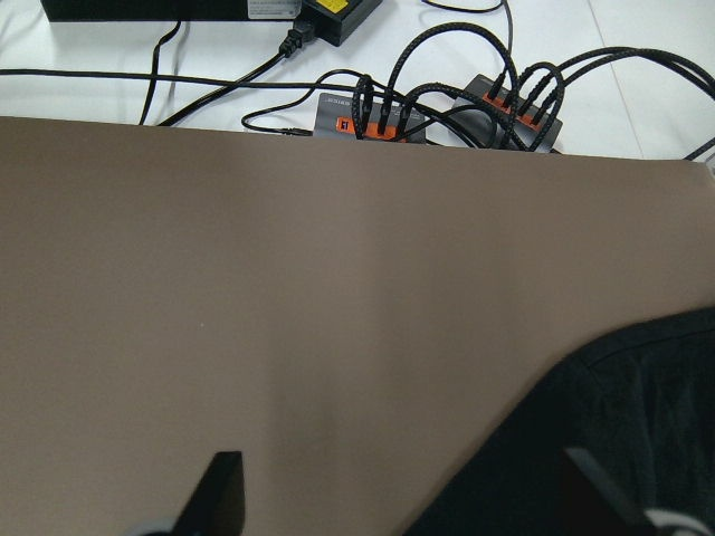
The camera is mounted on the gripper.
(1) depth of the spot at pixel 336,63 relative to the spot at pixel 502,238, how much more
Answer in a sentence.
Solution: I'd say 11.2 cm.
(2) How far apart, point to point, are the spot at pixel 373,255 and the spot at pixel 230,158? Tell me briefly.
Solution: Around 10.4 cm.
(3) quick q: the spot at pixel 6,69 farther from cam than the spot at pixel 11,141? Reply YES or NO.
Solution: YES
